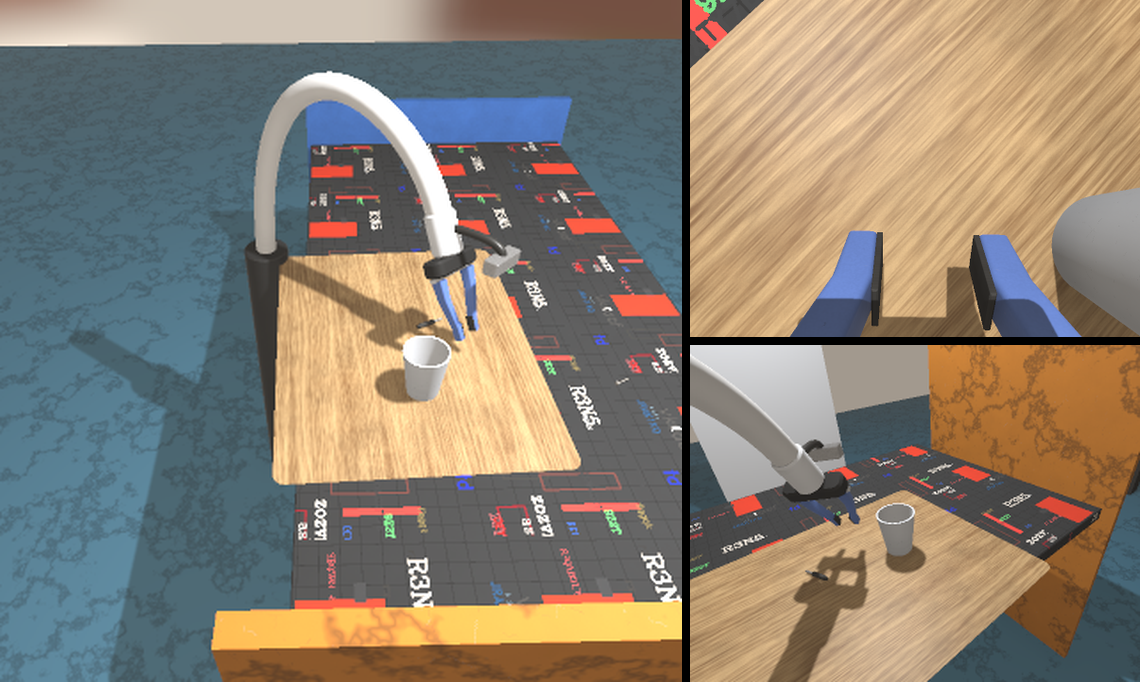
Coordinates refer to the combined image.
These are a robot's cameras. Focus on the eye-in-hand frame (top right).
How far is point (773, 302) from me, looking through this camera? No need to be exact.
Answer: 17 cm.
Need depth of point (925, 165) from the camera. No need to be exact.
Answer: 18 cm.
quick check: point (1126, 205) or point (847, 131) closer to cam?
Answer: Point (1126, 205).
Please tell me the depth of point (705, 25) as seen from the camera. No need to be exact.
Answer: 17 cm.
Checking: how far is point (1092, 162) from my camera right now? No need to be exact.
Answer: 20 cm.
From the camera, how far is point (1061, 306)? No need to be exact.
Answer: 19 cm.
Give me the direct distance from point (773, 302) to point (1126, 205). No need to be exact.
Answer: 15 cm.
